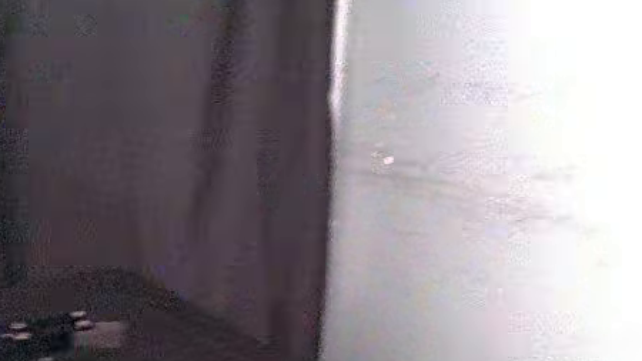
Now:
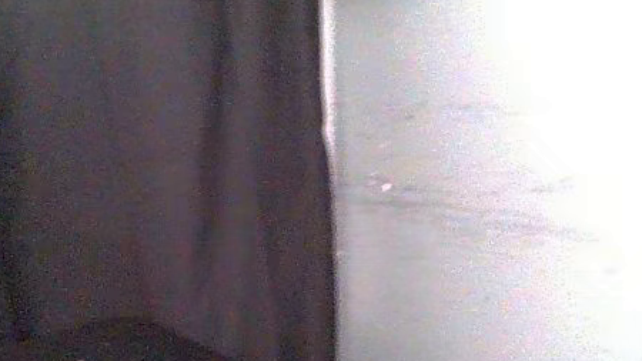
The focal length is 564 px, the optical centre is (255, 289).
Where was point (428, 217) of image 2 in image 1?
[428, 193]
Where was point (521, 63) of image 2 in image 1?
[538, 45]
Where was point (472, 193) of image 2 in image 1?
[475, 173]
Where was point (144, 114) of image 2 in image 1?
[150, 63]
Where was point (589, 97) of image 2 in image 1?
[603, 87]
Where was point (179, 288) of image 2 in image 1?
[172, 245]
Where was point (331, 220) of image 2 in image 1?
[330, 188]
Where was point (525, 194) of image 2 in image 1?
[527, 179]
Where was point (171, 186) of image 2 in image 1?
[172, 140]
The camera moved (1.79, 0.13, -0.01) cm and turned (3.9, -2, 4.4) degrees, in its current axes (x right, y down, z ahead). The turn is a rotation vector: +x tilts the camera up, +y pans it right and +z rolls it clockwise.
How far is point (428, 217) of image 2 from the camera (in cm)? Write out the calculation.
Same point in image 1: (428, 193)
Lens distortion: small
Corrected for the turn = (428, 193) rotated by (-3.9, 2, -4.4) degrees = (441, 218)
Parallax in x = 441 - 428 = 13 px
Pixels from centre = 441 - 255 = 186 px
Depth = (focal length · move right - pixels from centre · move ahead) / parallax = (564 · 1.79 - 186 · (-0.01)) / 13 = (1009.56 - (-1.86)) / 13 = 1011.42 / 13 = 77.8 cm
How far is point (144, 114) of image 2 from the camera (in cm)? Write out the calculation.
Same point in image 1: (150, 63)
Lens distortion: small
Corrected for the turn = (150, 63) rotated by (-3.9, 2, -4.4) degrees = (157, 115)
Parallax in x = 157 - 144 = 13 px
Pixels from centre = 157 - 255 = -98 px
Depth = (focal length · move right - pixels from centre · move ahead) / parallax = (564 · 1.79 - (-98) · (-0.01)) / 13 = (1009.56 - 0.98) / 13 = 1008.58 / 13 = 77.6 cm
